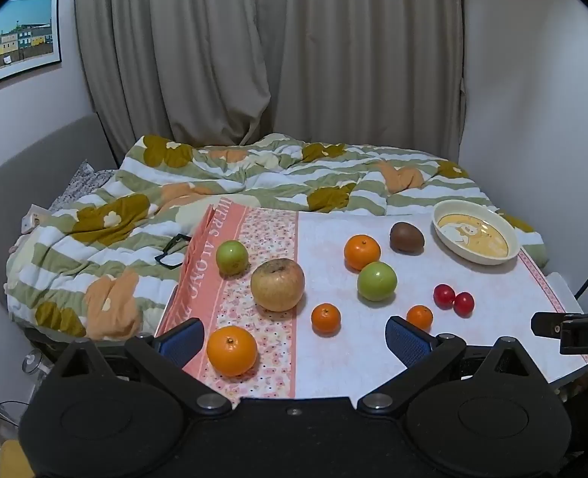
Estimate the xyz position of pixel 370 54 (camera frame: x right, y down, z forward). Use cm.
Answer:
(40.5, -99.5, 123.4)

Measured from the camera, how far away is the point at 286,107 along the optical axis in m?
1.453

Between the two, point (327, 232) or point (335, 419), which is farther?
point (327, 232)

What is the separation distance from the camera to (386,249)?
0.478m

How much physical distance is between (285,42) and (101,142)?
120.1 cm

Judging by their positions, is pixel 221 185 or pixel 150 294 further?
pixel 221 185

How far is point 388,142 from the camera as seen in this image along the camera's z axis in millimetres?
1580

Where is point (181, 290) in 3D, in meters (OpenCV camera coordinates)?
(-0.160, 0.072, 0.375)

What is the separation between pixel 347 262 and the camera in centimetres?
45.5

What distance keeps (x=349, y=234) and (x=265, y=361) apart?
28.7 cm

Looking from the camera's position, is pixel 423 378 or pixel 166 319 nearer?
pixel 423 378

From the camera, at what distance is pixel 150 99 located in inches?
51.61

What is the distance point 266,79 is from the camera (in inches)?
50.09

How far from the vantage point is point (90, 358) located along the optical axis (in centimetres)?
6.7

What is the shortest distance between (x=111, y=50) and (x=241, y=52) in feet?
2.597

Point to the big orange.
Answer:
(232, 350)

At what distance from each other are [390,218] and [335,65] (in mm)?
1171

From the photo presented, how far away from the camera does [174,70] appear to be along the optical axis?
120.9cm
